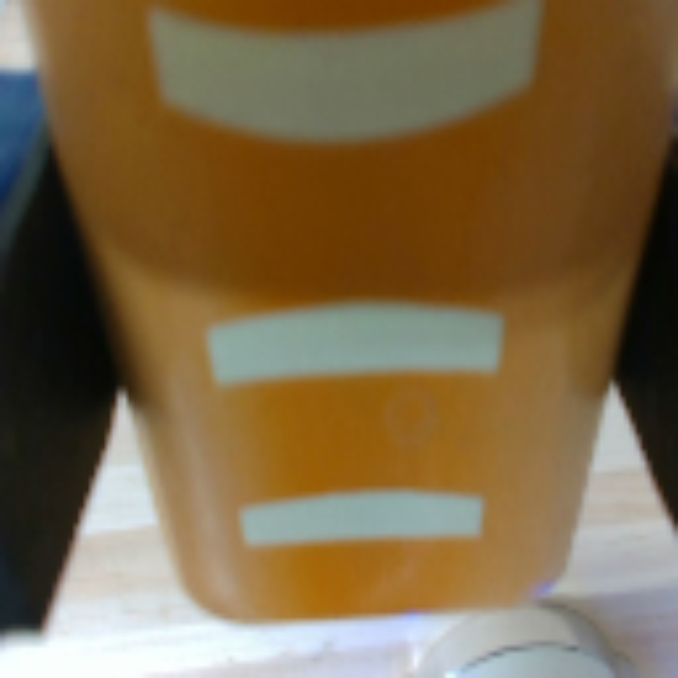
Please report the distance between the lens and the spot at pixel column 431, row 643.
0.428 m
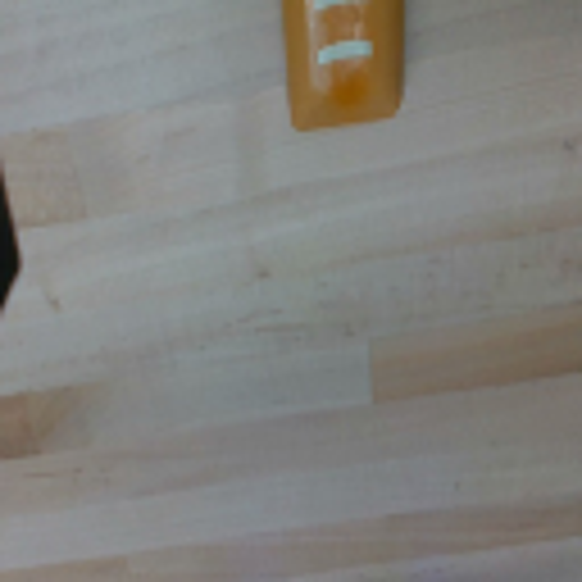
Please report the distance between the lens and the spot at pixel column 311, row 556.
0.382 m
